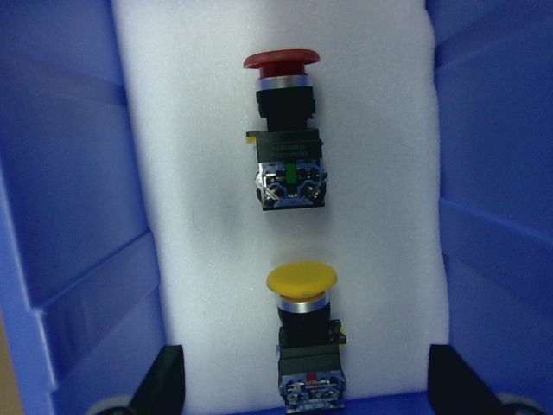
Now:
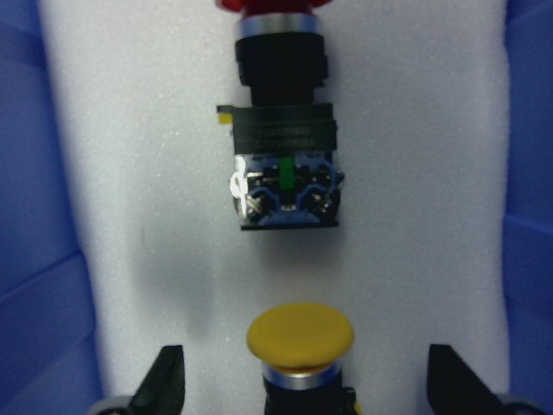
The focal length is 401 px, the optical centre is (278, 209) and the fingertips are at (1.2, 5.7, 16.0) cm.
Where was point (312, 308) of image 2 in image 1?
[310, 263]
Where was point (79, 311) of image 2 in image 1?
[150, 272]
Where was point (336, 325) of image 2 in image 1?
[325, 272]
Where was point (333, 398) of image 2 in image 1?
[324, 323]
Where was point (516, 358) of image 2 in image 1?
[451, 297]
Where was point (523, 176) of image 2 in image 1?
[450, 172]
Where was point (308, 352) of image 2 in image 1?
[307, 287]
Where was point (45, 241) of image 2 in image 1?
[130, 223]
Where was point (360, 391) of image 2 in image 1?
[345, 323]
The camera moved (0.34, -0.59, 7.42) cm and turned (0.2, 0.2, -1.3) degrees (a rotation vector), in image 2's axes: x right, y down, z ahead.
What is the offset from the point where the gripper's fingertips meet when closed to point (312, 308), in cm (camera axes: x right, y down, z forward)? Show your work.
In image 1: (310, 263)
Lens distortion: small
With the camera's turn undone = (310, 263) rotated by (-0.2, -0.2, 1.3) degrees = (307, 265)
Shift in y = 265 − 308 = -43 px
Pixels from centre = 265 − 209 = 56 px
Depth = (focal length × move down − pixels from centre × move ahead) ÷ shift = (401 × (-0.59) − 56 × 7.42) ÷ (-43) = (-236.59 − 415.52) ÷ (-43) = -652.11 ÷ (-43) = 15.2 cm
Right of the camera = (x − centre x) × depth ÷ focal length = (312 − 278) × 15.2 ÷ 401 = 1.3 cm
Down from the camera = (y − centre y) × depth ÷ focal length = (308 − 209) × 15.2 ÷ 401 = 3.8 cm
From the fingertips = (right, down, depth) − fingertips = (1.3, 3.8, 15.2) − (1.2, 5.7, 16.0) = (0.1, -1.9, -0.8) cm
Between the fingers? no
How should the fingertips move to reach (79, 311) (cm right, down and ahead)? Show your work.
In image 1: (150, 272)
Lens distortion: small
With the camera's turn undone = (150, 272) rotated by (-0.2, -0.2, 1.3) degrees = (147, 271)
Shift in x = 147 − 79 = 68 px
Pixels from centre = 147 − 278 = -131 px
Depth = (focal length × move right − pixels from centre × move ahead) ÷ shift = (401 × 0.34 − (-131) × 7.42) ÷ 68 = (136.34 − (-972.02)) ÷ 68 = 1108.36 ÷ 68 = 16.3 cm
Right of the camera = (x − centre x) × depth ÷ focal length = (79 − 278) × 16.3 ÷ 401 = -8.1 cm
Down from the camera = (y − centre y) × depth ÷ focal length = (311 − 209) × 16.3 ÷ 401 = 4.1 cm
From the fingertips = (right, down, depth) − fingertips = (-8.1, 4.1, 16.3) − (1.2, 5.7, 16.0) = (-9.3, -1.6, 0.3) cm
Between the fingers? no
